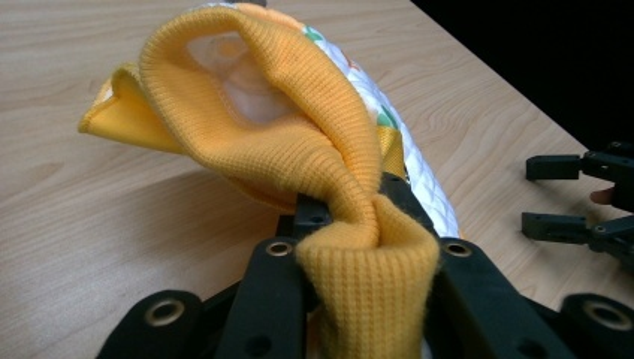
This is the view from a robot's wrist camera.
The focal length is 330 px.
For my depth test, please say which of the surface at (x=169, y=108) and the surface at (x=567, y=269) is the farther object.
The surface at (x=567, y=269)

What depth would a depth sensor at the camera report for the surface at (x=494, y=234)?
25.4 centimetres

I'd like the distance from the camera to the surface at (x=536, y=281).
23.9 centimetres

